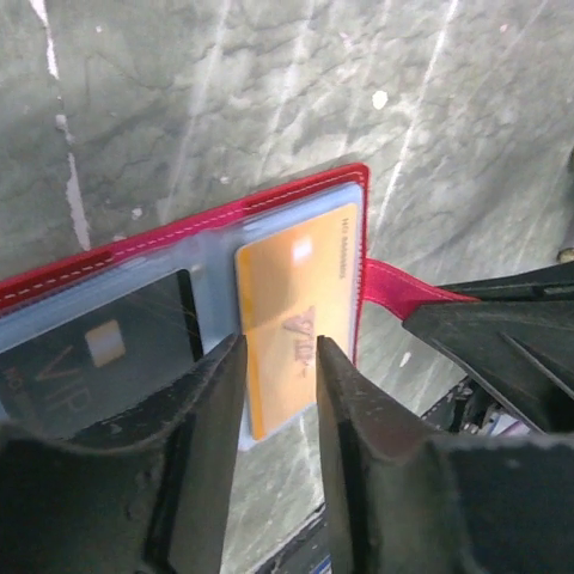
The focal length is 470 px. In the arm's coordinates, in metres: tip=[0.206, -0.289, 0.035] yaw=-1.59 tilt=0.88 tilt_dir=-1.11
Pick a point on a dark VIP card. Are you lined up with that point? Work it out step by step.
Dark VIP card: pixel (75, 376)
Going straight down, the gripper lands at: (266, 328)
Error right in the image ≈ -0.061 m
Error up in the image ≈ 0.013 m (measured parallel to the ground, though from here the point appears below the landing spot)
Image right, in the arm's axes = (cos(yaw), sin(yaw)) = (cos(-1.59), sin(-1.59)) = (-0.019, -1.000)
Image up, in the arm's axes = (-sin(yaw), cos(yaw)) = (1.000, -0.019)
Move = error right · image right + error up · image up = -0.061 · (-0.019, -1.000) + 0.013 · (1.000, -0.019) = (0.014, 0.061) m
Goal = tip + move = (0.206, -0.289) + (0.014, 0.061) = (0.220, -0.228) m
Distance to move = √(0.014² + 0.061²) = 0.063 m
Lined up (within 0.02 m)? 0.063 ≥ 0.02, so no
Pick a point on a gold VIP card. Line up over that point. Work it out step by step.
Gold VIP card: pixel (295, 275)
Going straight down, the gripper lands at: (266, 328)
Error right in the image ≈ 0.013 m
Error up in the image ≈ 0.016 m
Image right, in the arm's axes = (cos(yaw), sin(yaw)) = (cos(-1.59), sin(-1.59)) = (-0.019, -1.000)
Image up, in the arm's axes = (-sin(yaw), cos(yaw)) = (1.000, -0.019)
Move = error right · image right + error up · image up = 0.013 · (-0.019, -1.000) + 0.016 · (1.000, -0.019) = (0.016, -0.013) m
Goal = tip + move = (0.206, -0.289) + (0.016, -0.013) = (0.222, -0.302) m
Distance to move = √(0.016² + (-0.013)²) = 0.021 m
Lined up before moving (within 0.02 m)? 0.021 ≥ 0.02, so no
